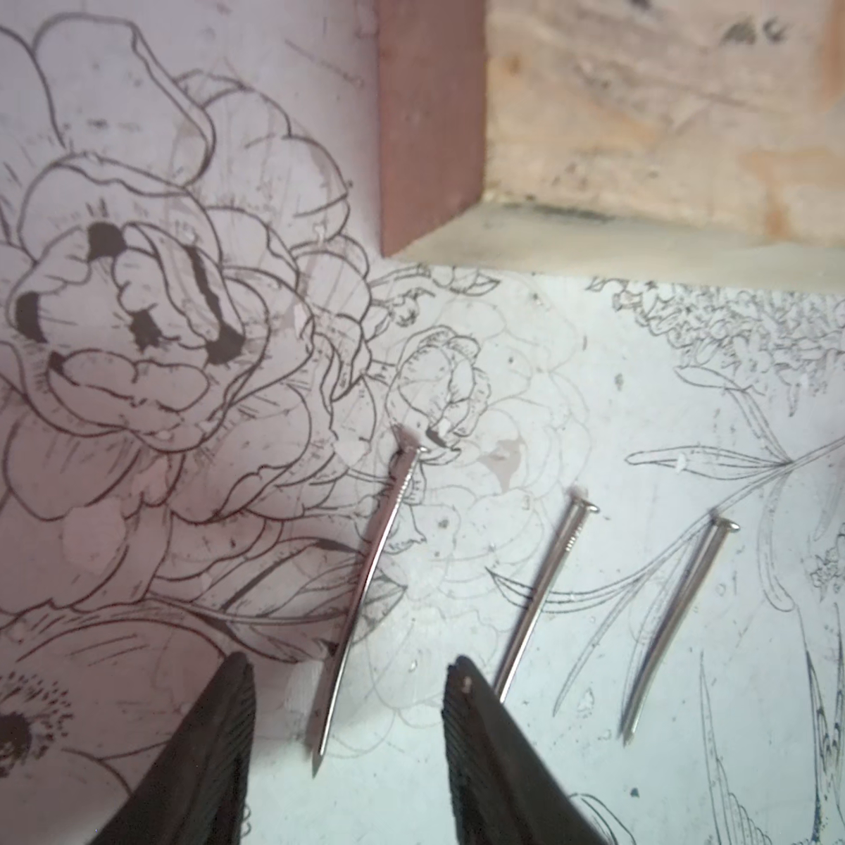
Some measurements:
(1) What's the sideways correction so the jaws line up with the wooden block @ (x=700, y=142)?
A: 6.8cm to the left
B: 6.8cm to the right
Solution: B
(2) For the gripper to line up with the wooden block @ (x=700, y=142), what vertical move in the gripper's own frame is needed?
A: 9.0cm up
B: 9.0cm down
Solution: A
